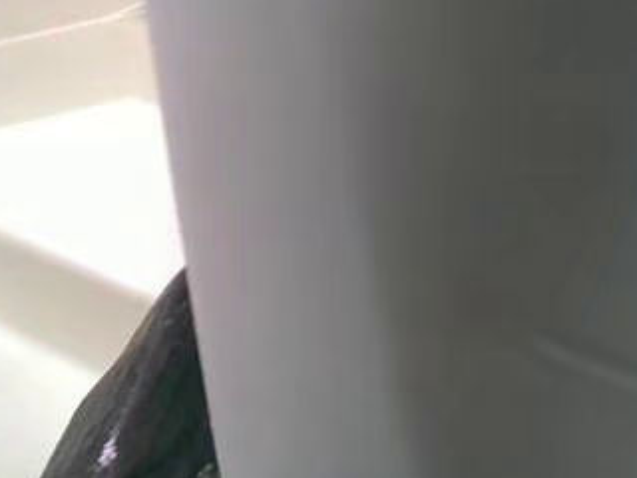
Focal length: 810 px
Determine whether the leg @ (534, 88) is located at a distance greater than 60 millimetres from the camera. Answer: No
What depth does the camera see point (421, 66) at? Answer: About 50 millimetres
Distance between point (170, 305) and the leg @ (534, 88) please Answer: About 41 millimetres
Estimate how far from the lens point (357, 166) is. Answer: About 54 millimetres
